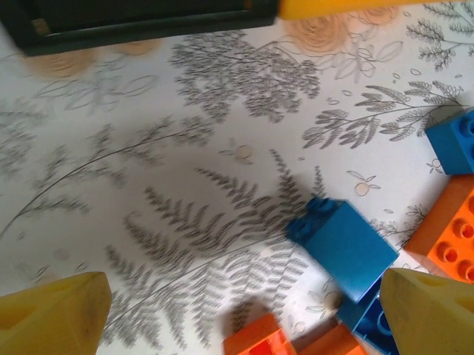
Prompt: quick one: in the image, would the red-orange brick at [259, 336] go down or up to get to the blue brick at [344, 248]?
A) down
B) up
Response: B) up

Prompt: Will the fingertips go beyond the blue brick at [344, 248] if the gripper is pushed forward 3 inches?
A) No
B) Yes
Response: B) Yes

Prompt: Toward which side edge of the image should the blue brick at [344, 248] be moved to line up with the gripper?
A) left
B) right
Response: A) left

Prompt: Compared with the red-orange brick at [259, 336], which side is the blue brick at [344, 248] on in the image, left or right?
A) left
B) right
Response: B) right

